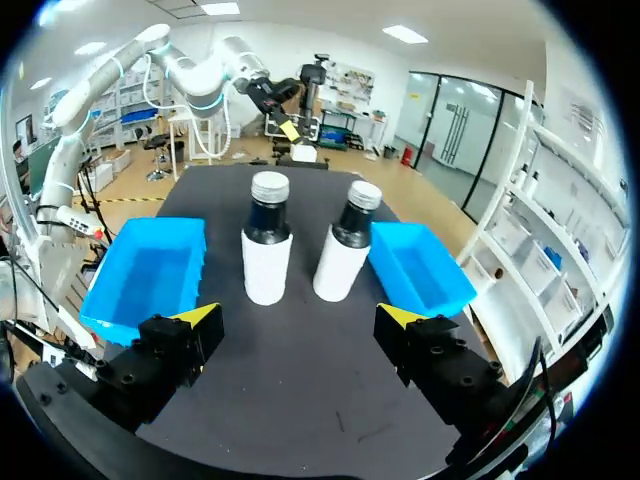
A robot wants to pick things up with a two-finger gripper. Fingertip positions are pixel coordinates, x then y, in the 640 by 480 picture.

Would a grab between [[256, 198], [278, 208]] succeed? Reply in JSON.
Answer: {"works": false, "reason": "too_narrow"}

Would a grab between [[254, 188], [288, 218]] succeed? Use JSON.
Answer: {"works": true}

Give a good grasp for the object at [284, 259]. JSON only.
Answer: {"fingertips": [[245, 211], [295, 202]]}

